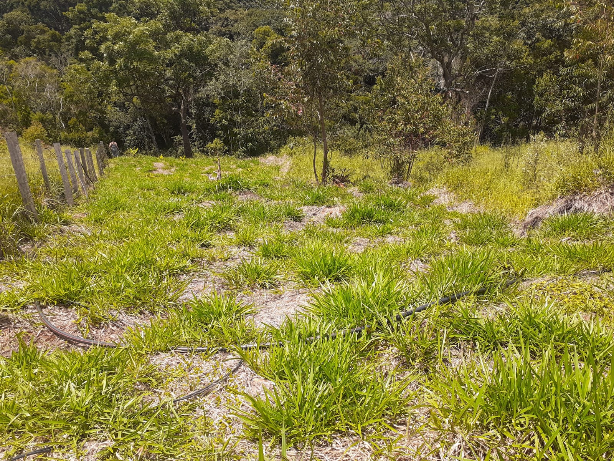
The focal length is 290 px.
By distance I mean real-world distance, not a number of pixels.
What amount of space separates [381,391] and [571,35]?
1151 inches

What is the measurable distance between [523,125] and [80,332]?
34537mm

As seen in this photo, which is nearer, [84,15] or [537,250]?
[537,250]

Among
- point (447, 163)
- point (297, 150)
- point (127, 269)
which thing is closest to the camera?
point (127, 269)

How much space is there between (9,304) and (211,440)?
2596mm

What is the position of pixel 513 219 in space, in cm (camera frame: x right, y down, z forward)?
(408, -22, 576)

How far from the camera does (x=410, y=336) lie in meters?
2.18

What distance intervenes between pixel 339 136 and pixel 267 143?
1011 cm

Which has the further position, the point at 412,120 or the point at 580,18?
the point at 412,120

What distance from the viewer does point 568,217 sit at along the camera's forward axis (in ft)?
14.1

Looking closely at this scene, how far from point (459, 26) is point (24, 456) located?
26467 mm

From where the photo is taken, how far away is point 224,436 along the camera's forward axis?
1.71 meters

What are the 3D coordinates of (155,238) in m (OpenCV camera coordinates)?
(-2.20, 0.12, 4.23)

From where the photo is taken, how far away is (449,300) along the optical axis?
258 cm

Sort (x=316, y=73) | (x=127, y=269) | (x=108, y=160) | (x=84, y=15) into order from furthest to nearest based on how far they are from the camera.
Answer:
(x=84, y=15) → (x=108, y=160) → (x=316, y=73) → (x=127, y=269)

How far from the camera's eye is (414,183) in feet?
31.4

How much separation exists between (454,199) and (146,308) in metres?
7.25

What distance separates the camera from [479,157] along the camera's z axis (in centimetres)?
1205

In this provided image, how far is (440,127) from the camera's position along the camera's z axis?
9.93 metres

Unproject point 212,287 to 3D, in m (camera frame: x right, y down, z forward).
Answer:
(-1.10, 0.66, 3.39)

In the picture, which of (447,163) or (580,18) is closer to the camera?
(580,18)

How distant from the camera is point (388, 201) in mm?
6172

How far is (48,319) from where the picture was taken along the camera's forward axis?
8.86 ft
